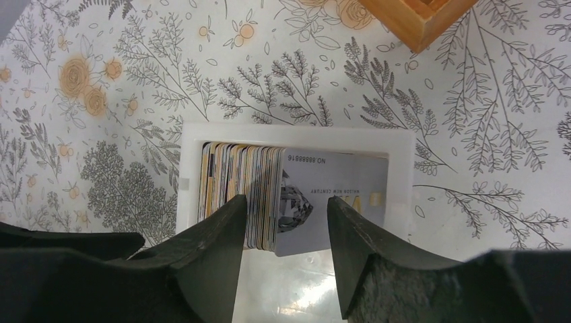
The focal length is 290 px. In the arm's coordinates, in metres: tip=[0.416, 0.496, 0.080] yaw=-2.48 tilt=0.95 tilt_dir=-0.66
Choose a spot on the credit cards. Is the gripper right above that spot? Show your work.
Credit cards: pixel (236, 188)
Where the gripper would land: (286, 200)
Error right in the image ≈ -0.027 m
Error up in the image ≈ 0.006 m
Image right, in the arm's axes = (cos(yaw), sin(yaw)) = (cos(-2.48), sin(-2.48)) = (-0.789, -0.614)
Image up, in the arm's axes = (-sin(yaw), cos(yaw)) = (0.614, -0.789)
Move = error right × image right + error up × image up = -0.027 × (-0.789, -0.614) + 0.006 × (0.614, -0.789) = (0.025, 0.012) m
New position = tip + move = (0.416, 0.496) + (0.025, 0.012) = (0.441, 0.508) m
Length of the move = √(0.025² + 0.012²) = 0.028 m
Lined up (within 0.02 m)? 0.028 ≥ 0.02, so no
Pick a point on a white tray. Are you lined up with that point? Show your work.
White tray: pixel (295, 131)
Where the gripper would land: (286, 200)
Error right in the image ≈ 0.006 m
Error up in the image ≈ 0.034 m
Image right, in the arm's axes = (cos(yaw), sin(yaw)) = (cos(-2.48), sin(-2.48)) = (-0.789, -0.614)
Image up, in the arm's axes = (-sin(yaw), cos(yaw)) = (0.614, -0.789)
Move = error right × image right + error up × image up = 0.006 × (-0.789, -0.614) + 0.034 × (0.614, -0.789) = (0.016, -0.031) m
New position = tip + move = (0.416, 0.496) + (0.016, -0.031) = (0.432, 0.465) m
Length of the move = √(0.016² + (-0.031)²) = 0.035 m
Lined up (within 0.02 m)? 0.035 ≥ 0.02, so no
